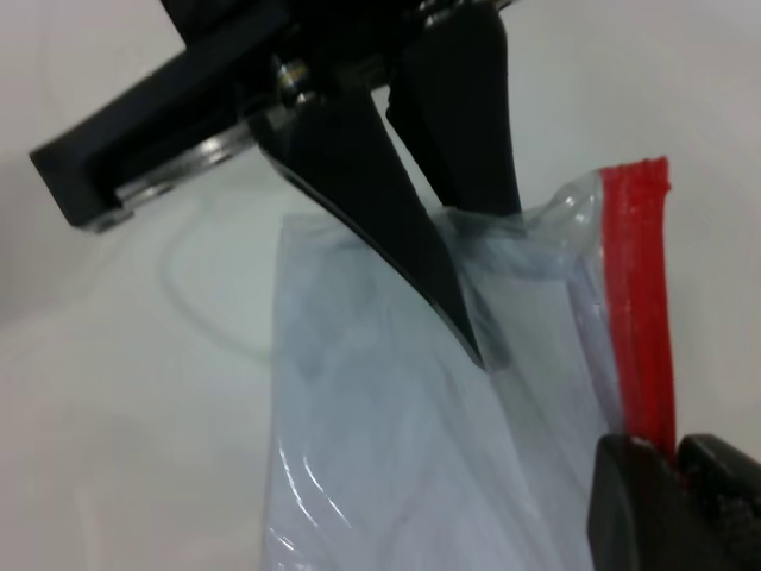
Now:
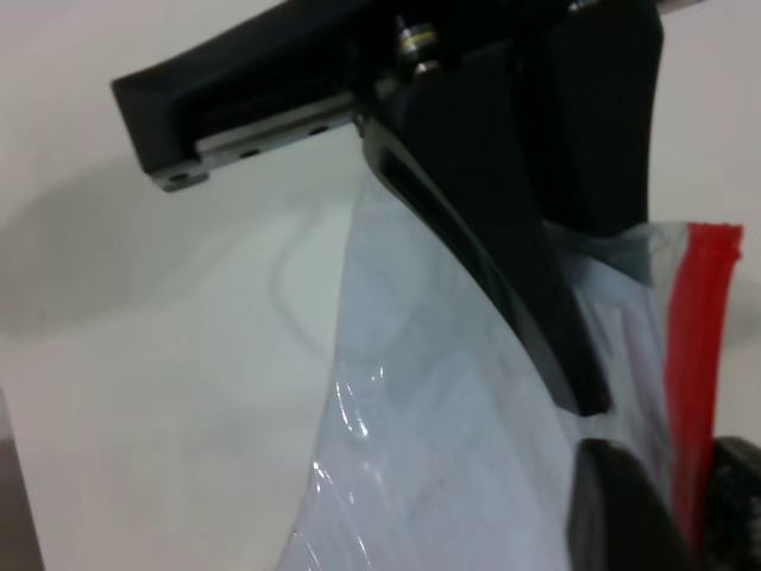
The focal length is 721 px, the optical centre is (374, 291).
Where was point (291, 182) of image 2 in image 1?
[189, 193]
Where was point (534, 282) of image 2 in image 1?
moved
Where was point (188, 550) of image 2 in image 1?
out of view
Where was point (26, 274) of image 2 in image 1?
out of view
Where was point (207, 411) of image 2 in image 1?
[118, 445]
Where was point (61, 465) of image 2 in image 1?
out of view
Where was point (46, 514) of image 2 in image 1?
out of view
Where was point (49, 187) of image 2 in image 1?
out of view
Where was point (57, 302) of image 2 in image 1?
out of view
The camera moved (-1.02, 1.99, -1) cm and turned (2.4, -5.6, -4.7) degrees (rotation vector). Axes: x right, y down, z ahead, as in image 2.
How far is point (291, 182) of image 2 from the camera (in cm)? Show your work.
Match in image 1: (189, 193)
Lens distortion: small
Corrected for the turn = (189, 193) rotated by (-2.4, 5.6, 4.7) degrees = (270, 214)
Disparity in y = 214 - 182 = 32 px
Pixels from centre = 214 - 291 = -77 px
Depth = (focal length × move down - pixels from centre × move ahead) / disparity = (721 × 1.99 - (-77) × (-1)) / 32 = (1434.79 - 77) / 32 = 1357.79 / 32 = 42.4 cm
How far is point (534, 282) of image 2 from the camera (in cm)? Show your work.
Match in image 1: it moved, so can't triangulate
Depth ≈ 14.0 cm
